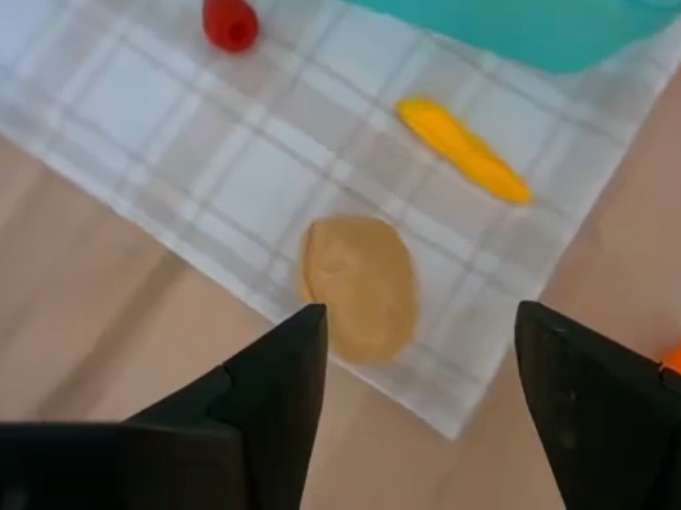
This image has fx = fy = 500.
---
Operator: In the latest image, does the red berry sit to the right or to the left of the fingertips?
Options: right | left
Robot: left
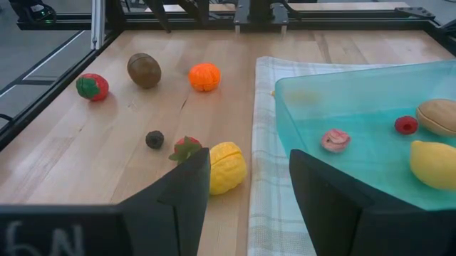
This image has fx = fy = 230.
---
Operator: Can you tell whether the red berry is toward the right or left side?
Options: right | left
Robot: right
